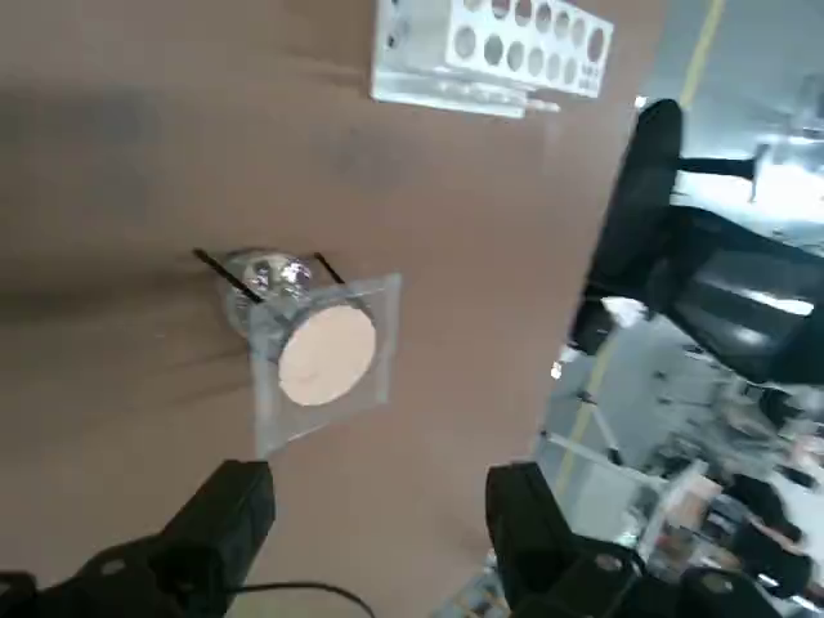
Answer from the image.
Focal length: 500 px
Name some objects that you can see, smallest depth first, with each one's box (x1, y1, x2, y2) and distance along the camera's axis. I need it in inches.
- white perforated rack: [372, 0, 613, 117]; 16.0 in
- black office chair: [570, 100, 824, 385]; 62.0 in

